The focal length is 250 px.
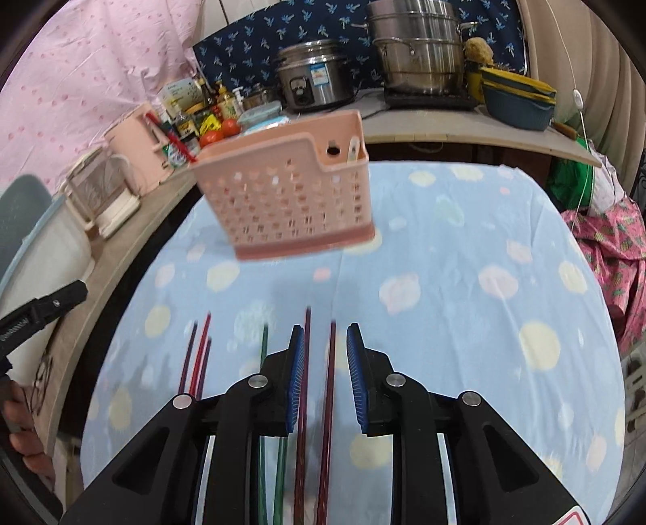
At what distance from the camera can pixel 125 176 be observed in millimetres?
499

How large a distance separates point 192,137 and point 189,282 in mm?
700

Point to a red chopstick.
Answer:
[170,137]

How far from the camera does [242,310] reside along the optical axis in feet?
0.877

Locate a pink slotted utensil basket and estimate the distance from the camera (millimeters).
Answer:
[291, 202], 255 millimeters

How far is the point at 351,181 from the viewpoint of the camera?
0.242 meters

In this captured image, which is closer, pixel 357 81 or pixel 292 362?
pixel 292 362

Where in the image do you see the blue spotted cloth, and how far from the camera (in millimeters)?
(444, 242), 270 millimeters

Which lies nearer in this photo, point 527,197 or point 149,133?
point 527,197

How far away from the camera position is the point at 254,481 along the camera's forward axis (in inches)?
1.67

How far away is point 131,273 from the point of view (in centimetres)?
37.1

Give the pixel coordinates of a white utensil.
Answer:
(353,150)

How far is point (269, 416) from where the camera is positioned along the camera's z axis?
0.066 meters

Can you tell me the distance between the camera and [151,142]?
1.649 feet

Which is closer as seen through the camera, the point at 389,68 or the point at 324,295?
the point at 324,295

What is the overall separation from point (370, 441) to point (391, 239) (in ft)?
0.721

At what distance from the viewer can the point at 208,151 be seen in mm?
251

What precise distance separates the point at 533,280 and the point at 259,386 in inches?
11.27

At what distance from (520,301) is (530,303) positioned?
0.013 metres

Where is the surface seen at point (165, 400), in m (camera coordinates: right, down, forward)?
(-0.176, 0.143, 0.208)

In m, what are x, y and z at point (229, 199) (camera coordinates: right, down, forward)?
(-0.103, -0.079, 0.253)
